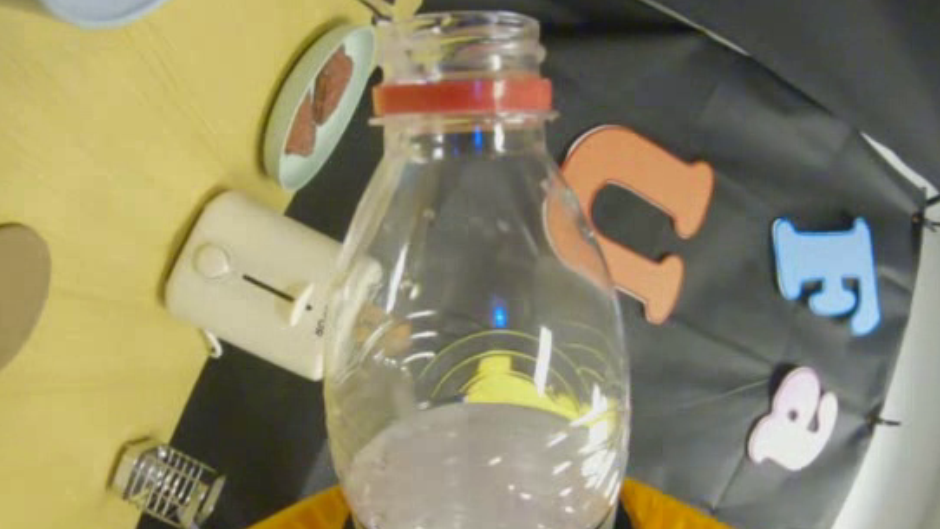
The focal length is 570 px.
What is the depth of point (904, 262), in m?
1.317
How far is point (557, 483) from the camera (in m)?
0.090
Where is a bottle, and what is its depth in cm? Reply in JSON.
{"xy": [472, 354], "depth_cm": 8.8}
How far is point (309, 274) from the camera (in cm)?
46.0
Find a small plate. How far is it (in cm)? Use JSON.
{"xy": [349, 37], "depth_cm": 55.7}
